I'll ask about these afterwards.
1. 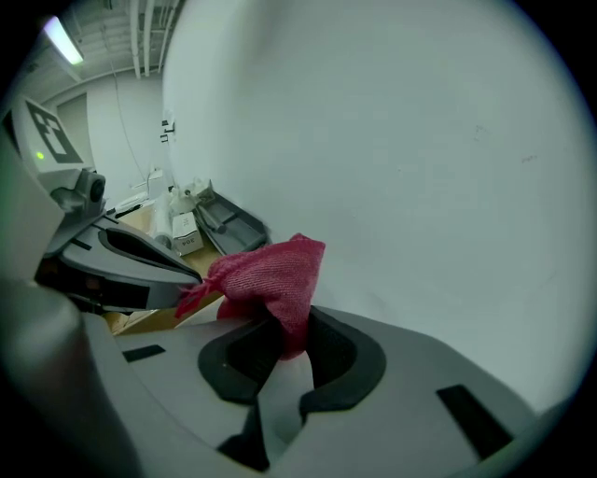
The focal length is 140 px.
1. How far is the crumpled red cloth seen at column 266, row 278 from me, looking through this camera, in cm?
8.1
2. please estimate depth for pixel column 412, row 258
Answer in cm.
12.0
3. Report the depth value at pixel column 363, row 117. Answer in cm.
10.0
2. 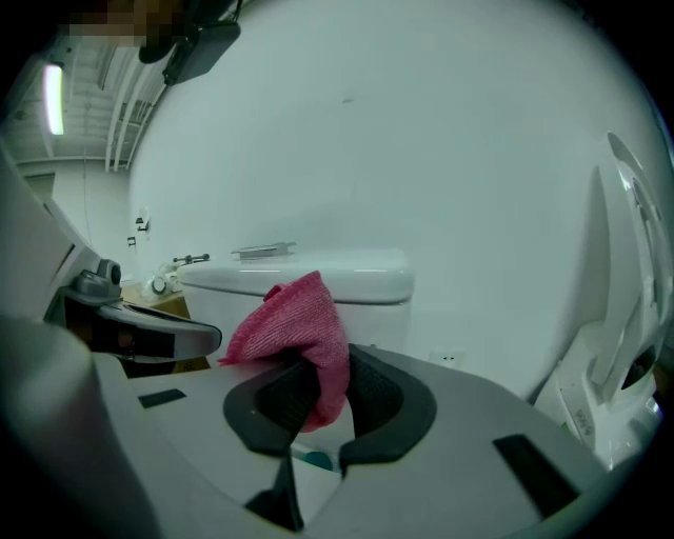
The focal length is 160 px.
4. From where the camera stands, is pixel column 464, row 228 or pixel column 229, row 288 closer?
pixel column 229, row 288
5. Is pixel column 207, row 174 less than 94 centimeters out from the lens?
yep
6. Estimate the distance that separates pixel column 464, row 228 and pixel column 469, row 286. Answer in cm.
11.4
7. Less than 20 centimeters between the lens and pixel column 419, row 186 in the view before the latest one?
yep
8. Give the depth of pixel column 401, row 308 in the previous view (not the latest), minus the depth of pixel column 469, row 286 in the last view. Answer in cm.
-11.5
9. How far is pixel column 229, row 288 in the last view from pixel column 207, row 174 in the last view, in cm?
59.6
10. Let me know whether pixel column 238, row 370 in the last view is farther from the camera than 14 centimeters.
nope
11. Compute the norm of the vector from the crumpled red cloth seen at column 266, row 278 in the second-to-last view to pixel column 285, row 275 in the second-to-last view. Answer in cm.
1.2
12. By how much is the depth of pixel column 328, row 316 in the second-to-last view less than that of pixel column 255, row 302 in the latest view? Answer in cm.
6.4
